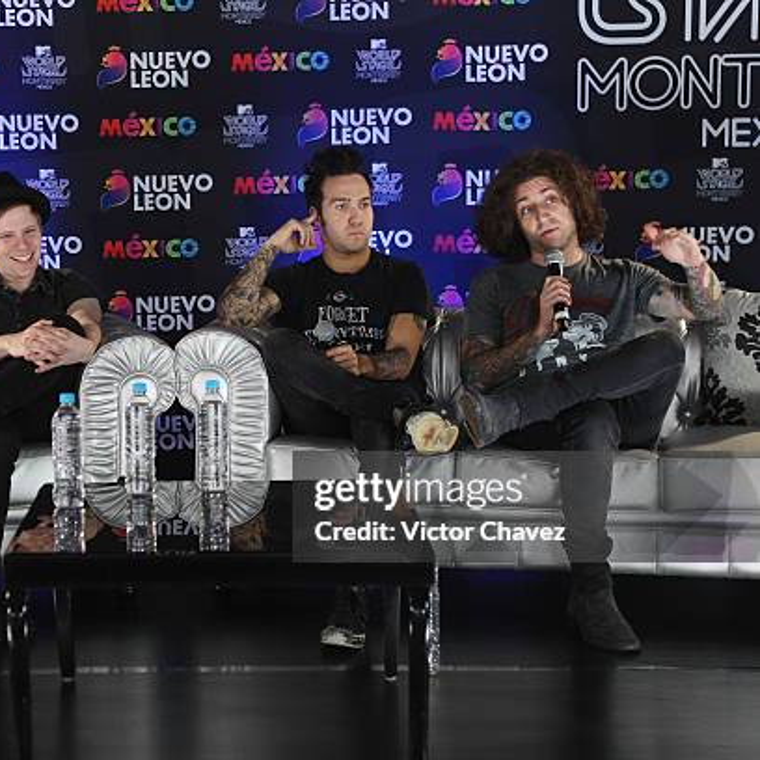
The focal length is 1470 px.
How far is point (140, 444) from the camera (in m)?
3.027
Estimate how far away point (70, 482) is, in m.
3.068
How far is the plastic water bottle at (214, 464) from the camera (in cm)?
304.3
